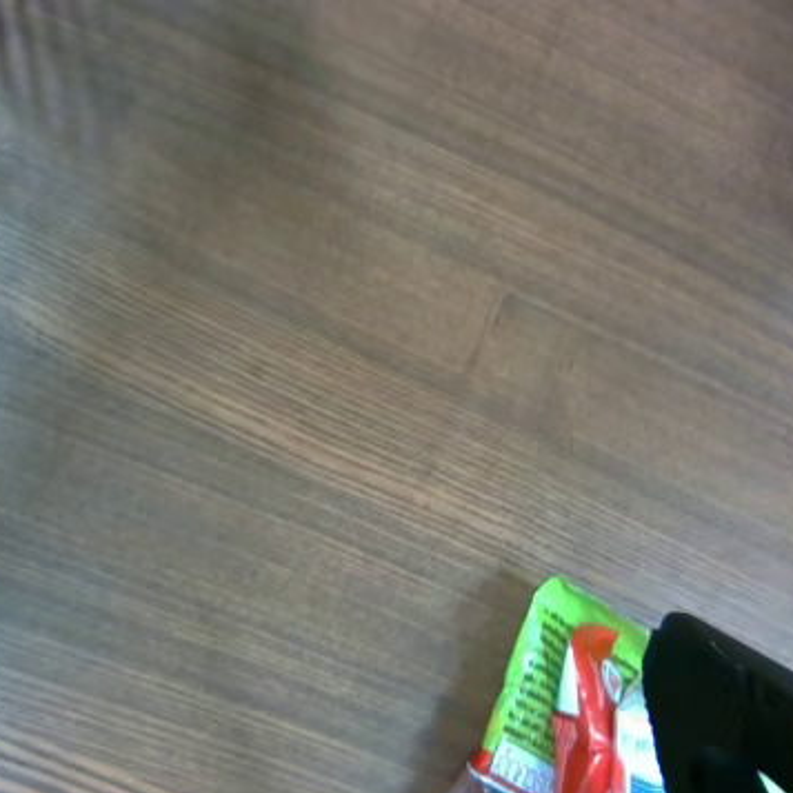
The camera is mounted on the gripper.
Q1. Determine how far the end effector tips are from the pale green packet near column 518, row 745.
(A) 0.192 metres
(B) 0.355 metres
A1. A

